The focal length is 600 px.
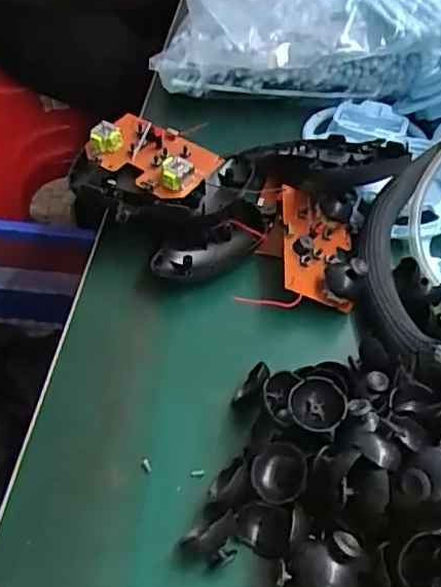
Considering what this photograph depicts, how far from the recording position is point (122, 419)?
329 millimetres

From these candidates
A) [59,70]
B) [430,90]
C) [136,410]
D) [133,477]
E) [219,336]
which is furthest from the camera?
[59,70]

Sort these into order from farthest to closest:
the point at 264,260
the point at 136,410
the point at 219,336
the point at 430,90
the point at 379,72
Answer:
the point at 379,72 > the point at 430,90 > the point at 264,260 > the point at 219,336 > the point at 136,410

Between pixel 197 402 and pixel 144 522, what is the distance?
77 mm

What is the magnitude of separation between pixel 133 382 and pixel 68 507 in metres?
0.084

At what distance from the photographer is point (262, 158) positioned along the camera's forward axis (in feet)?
1.558

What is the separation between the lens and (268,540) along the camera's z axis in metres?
0.266

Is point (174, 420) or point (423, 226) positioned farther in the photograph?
point (423, 226)

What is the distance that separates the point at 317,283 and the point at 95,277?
0.489ft

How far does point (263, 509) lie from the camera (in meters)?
0.274

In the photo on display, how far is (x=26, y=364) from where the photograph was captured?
1.143m

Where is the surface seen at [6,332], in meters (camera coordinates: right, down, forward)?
(-0.419, 0.077, 1.158)

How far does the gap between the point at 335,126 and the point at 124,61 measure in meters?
0.637

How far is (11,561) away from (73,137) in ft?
3.562

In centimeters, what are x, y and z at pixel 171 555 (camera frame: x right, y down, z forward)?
(-2.3, 12.2, 27.2)

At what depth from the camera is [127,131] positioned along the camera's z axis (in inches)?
17.85

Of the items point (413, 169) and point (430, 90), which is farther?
point (430, 90)

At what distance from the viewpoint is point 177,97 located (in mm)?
568

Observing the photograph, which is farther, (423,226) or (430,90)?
(430,90)

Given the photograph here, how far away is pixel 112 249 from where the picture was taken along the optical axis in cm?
41.6

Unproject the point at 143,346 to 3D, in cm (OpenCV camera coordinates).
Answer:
(-4.8, 3.4, 37.1)

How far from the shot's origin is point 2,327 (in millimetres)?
1156

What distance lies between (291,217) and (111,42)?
76.4 centimetres
